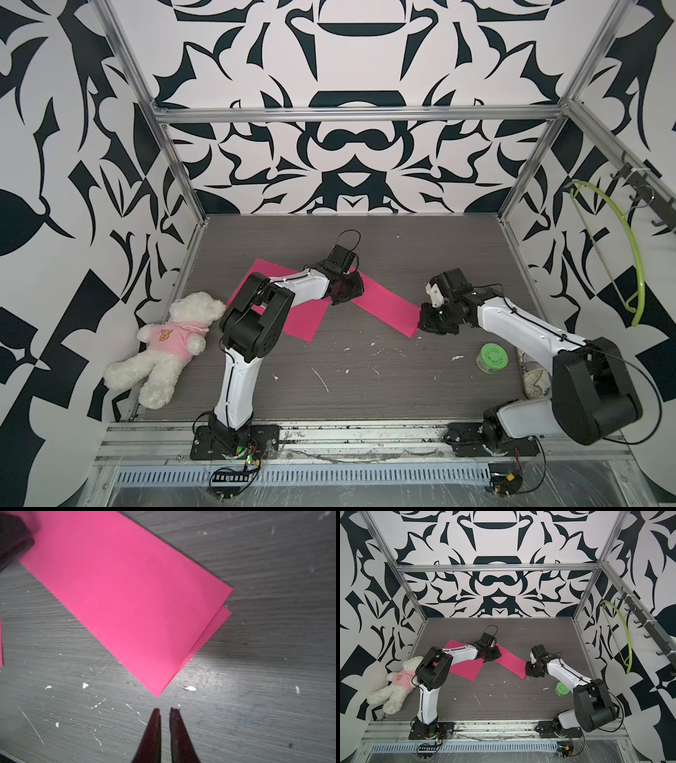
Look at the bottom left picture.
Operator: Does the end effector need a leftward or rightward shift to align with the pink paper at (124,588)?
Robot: That's left.
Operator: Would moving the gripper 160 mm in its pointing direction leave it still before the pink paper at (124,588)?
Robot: No.
